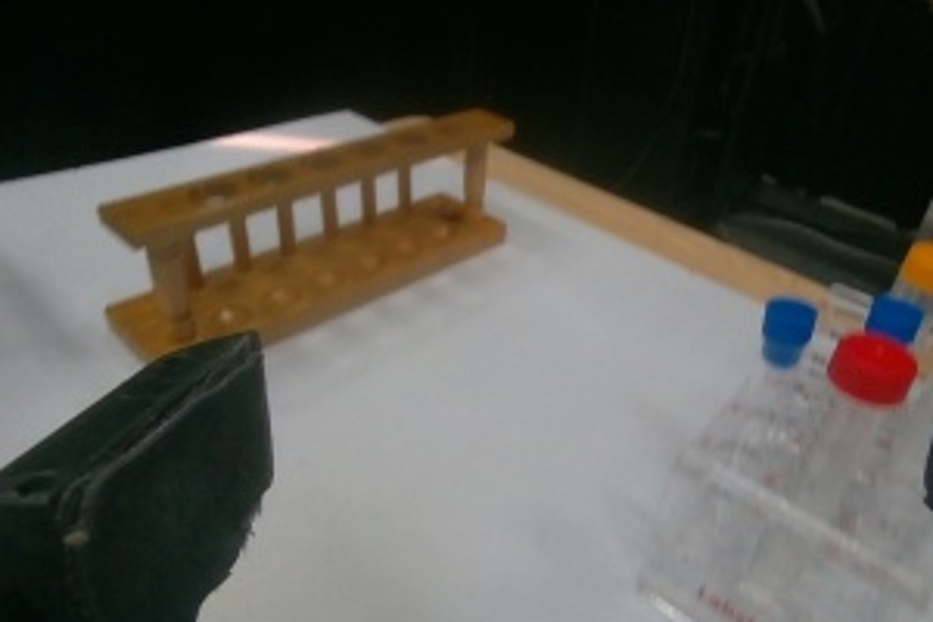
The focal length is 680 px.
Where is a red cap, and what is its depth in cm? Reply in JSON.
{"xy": [875, 365], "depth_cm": 17.7}
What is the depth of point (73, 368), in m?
0.334
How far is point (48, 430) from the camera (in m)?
0.298
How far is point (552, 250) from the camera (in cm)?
48.0
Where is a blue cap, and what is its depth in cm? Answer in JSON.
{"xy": [791, 315], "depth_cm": 21.3}
